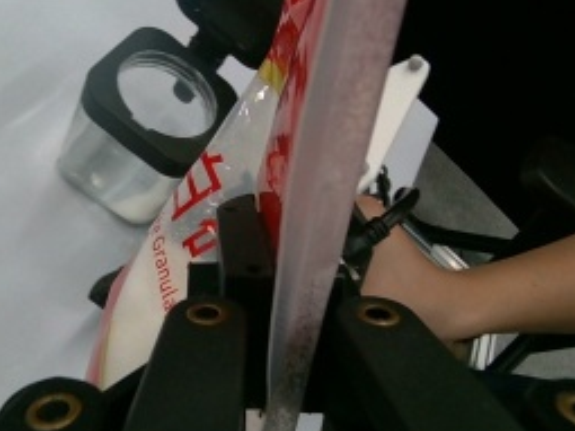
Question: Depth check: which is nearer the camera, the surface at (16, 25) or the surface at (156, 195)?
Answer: The surface at (156, 195)

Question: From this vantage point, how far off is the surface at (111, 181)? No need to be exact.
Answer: Roughly 11 inches

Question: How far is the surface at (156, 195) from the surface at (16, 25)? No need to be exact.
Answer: Roughly 7 inches

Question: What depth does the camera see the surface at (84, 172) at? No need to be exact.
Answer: Roughly 11 inches

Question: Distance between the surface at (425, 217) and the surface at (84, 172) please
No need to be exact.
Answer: Roughly 57 inches

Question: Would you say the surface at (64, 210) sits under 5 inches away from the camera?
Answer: No

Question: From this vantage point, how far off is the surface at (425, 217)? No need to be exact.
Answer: Roughly 64 inches

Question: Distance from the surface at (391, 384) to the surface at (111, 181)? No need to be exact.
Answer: Roughly 9 inches

